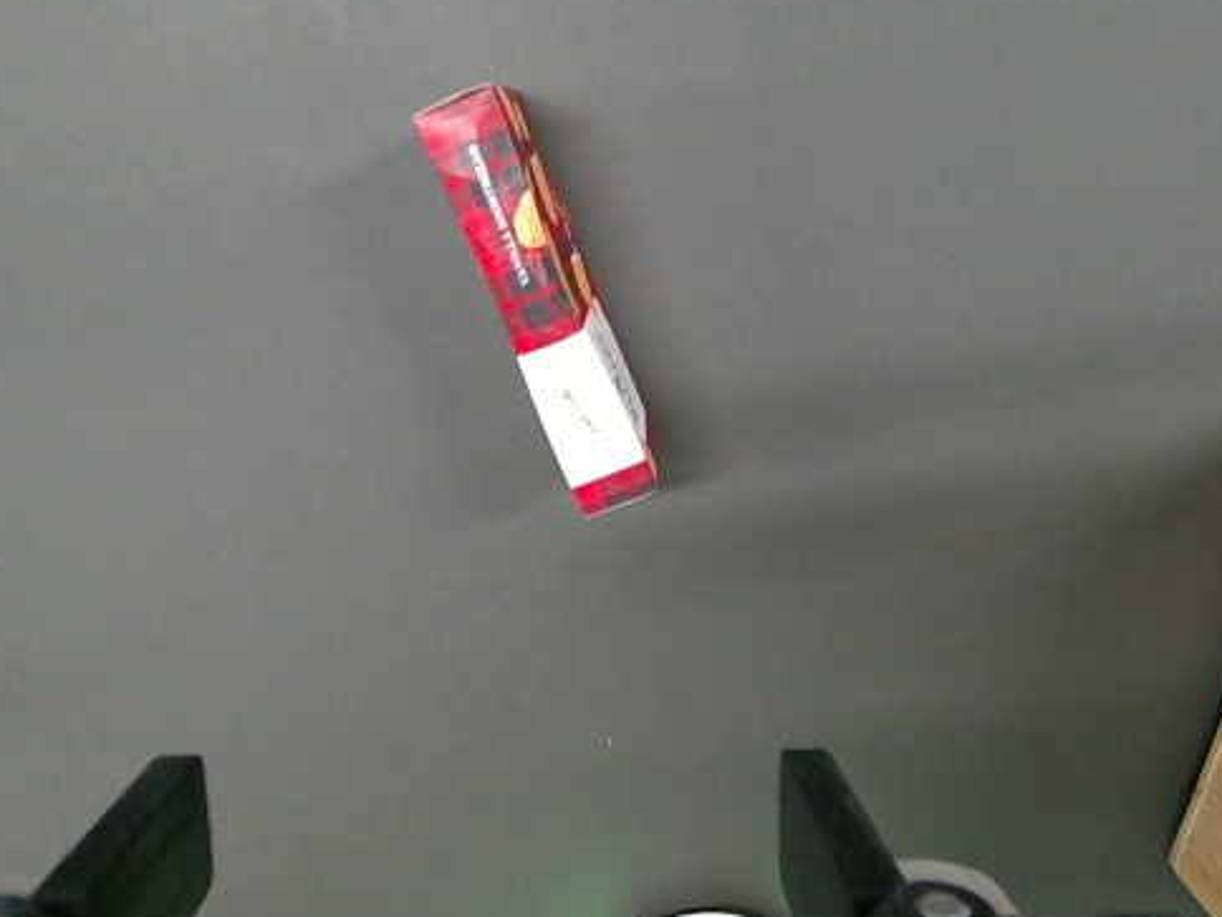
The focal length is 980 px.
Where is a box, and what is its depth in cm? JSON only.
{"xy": [536, 299], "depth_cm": 46.8}
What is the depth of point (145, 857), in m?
0.126
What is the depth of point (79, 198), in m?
0.565
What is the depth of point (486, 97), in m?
0.446
